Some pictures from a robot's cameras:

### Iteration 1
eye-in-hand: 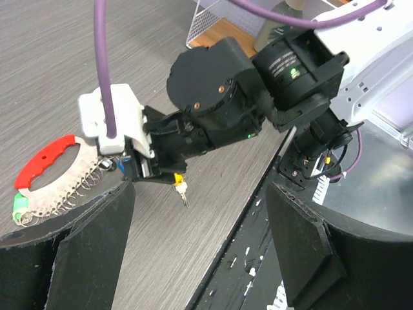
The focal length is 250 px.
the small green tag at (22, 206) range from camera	363 mm
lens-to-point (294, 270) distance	105 mm
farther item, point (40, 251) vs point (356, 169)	point (356, 169)
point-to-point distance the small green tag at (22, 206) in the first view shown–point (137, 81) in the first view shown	316 mm

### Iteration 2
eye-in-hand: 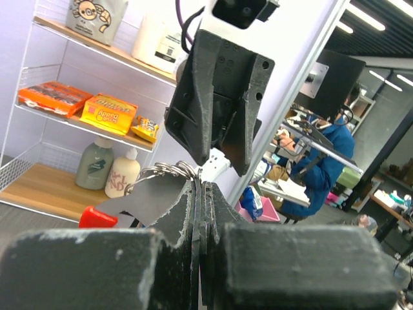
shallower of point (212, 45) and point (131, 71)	point (212, 45)

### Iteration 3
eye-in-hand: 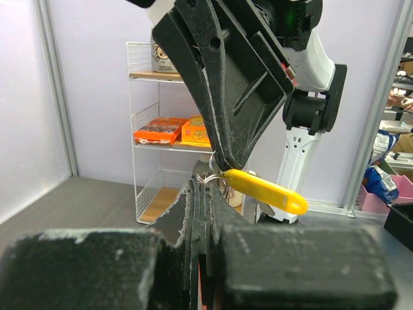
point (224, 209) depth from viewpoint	97 mm

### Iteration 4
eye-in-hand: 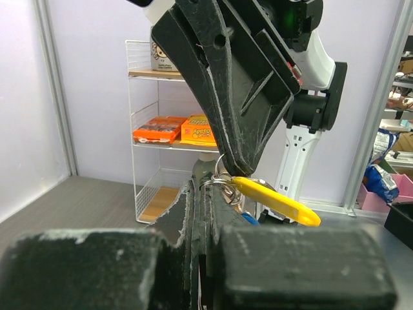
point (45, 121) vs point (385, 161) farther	point (385, 161)
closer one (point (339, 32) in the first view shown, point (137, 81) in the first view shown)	point (339, 32) in the first view shown

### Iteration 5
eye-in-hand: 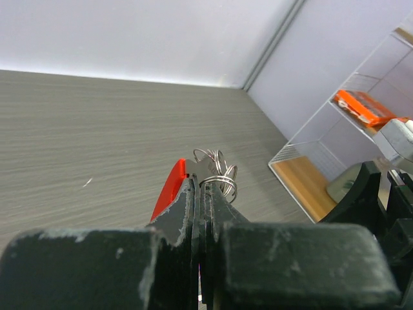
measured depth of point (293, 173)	737 mm
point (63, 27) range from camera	554 mm
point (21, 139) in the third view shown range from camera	771 mm

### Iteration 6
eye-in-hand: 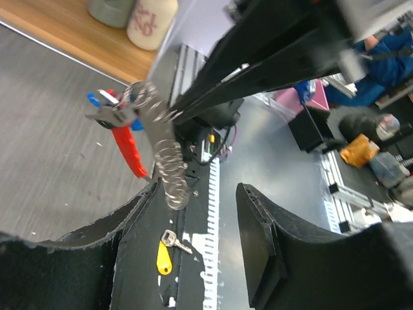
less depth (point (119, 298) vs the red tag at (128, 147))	point (119, 298)
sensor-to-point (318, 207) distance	648 mm
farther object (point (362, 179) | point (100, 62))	point (362, 179)
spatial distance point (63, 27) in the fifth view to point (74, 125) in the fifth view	229 mm
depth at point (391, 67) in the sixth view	1105 mm
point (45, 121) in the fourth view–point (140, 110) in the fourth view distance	425 mm
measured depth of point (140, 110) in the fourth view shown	657 mm
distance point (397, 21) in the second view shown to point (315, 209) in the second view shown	3799 mm
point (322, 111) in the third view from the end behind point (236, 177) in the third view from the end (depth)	320 mm
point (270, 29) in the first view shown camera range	620 mm
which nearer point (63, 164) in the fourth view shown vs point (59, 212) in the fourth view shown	point (59, 212) in the fourth view shown
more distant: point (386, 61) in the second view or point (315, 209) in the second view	point (386, 61) in the second view
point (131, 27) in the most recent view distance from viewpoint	543 mm
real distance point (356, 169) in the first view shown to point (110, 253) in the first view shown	640 mm
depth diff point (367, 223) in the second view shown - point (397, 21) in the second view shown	-723 mm
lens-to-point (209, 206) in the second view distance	102 mm
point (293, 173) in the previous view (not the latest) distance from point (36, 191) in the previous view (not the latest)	622 mm
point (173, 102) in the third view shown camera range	792 mm
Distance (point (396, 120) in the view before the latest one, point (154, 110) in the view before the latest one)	558 mm
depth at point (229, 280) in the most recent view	409 mm
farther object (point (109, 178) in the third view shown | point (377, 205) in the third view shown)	point (109, 178) in the third view shown
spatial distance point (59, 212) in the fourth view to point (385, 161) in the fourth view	1231 mm
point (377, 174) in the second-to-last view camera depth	247 mm
